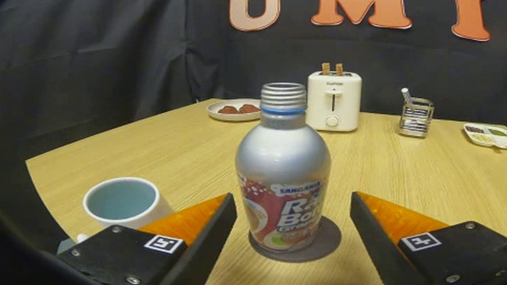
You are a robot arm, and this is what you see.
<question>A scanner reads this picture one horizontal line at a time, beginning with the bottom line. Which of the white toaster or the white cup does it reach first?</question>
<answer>the white cup</answer>
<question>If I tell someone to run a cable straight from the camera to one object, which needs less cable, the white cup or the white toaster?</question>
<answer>the white cup</answer>
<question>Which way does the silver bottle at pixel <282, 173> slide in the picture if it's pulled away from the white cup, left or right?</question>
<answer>right</answer>
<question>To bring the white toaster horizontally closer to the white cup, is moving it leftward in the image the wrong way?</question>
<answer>no</answer>
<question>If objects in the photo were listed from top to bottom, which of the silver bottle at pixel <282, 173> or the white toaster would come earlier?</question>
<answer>the white toaster</answer>
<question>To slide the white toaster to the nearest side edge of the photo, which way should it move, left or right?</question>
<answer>right</answer>
